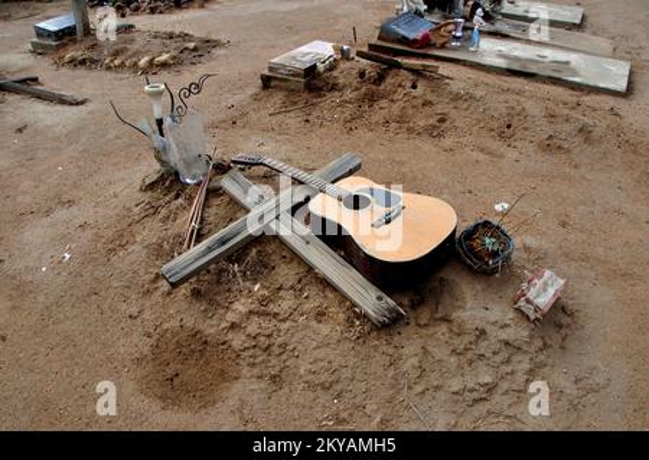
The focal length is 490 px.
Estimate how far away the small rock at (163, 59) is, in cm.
708.6
